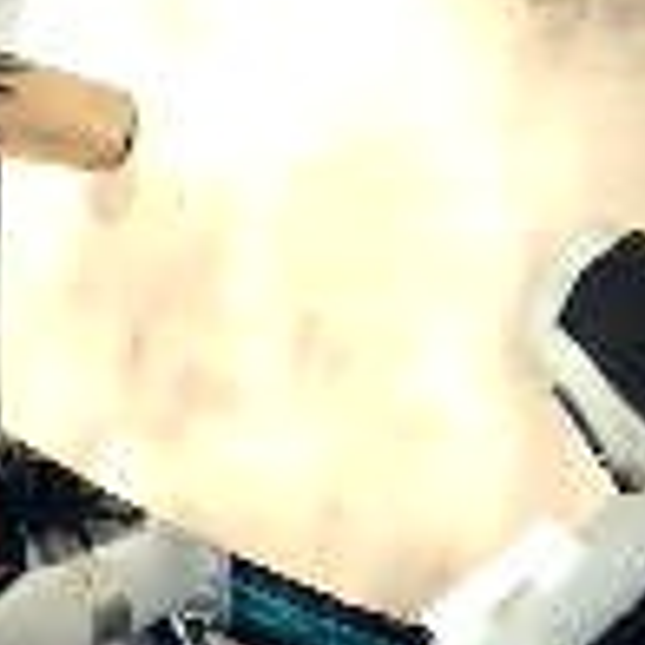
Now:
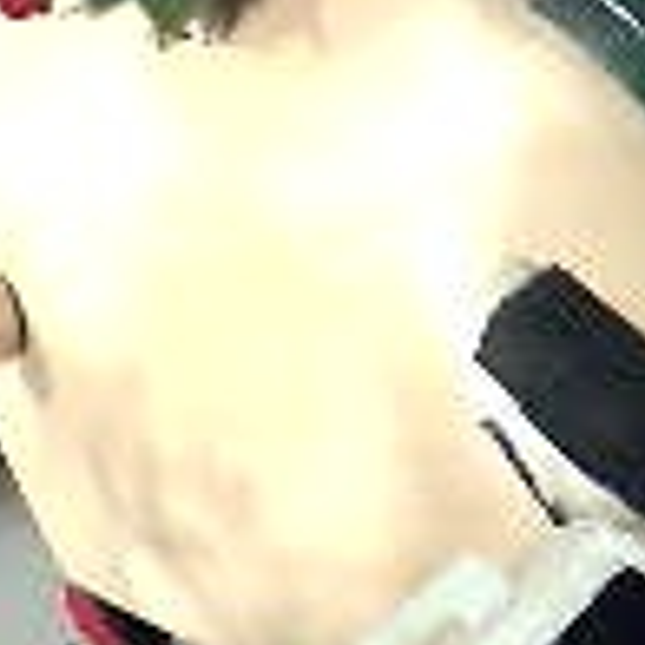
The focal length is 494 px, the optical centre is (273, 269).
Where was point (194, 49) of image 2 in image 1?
out of view
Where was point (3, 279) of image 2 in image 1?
[128, 92]
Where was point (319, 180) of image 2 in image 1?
[544, 97]
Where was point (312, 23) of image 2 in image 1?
[581, 1]
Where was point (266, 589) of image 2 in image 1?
[294, 444]
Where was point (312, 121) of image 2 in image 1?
[555, 58]
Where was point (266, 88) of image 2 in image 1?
[528, 25]
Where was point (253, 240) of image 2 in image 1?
[466, 121]
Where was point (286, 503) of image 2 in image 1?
[376, 351]
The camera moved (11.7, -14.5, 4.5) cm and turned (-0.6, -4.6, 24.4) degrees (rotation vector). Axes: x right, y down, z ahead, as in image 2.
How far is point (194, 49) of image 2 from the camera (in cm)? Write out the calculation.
Match in image 1: out of view, so can't triangulate
Estimated depth ≈ 26.6 cm
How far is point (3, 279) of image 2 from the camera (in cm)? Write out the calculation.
Match in image 1: (128, 92)
Lens distortion: too large to triangulate
Estimated depth ≈ 55.1 cm
